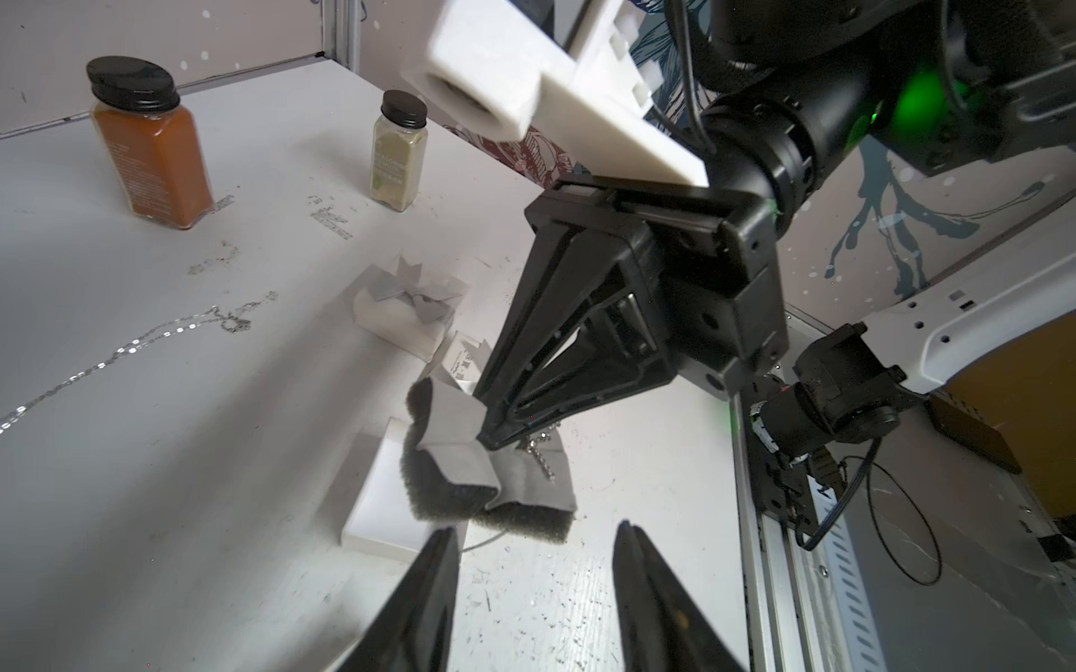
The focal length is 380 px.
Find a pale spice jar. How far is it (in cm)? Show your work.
Position in the image: (401, 131)
Edge pixels: (373, 146), (423, 155)
Size in pixels = √((423 − 373)² + (155 − 146)²) = 51 px
Physical size ≈ 5.0 cm
Distance from the camera = focal length × physical size / size in pixels = 380 × 5.0 / 51 = 37.3 cm
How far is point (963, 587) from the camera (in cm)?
41.8
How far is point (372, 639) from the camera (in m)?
0.06
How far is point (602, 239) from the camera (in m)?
0.12
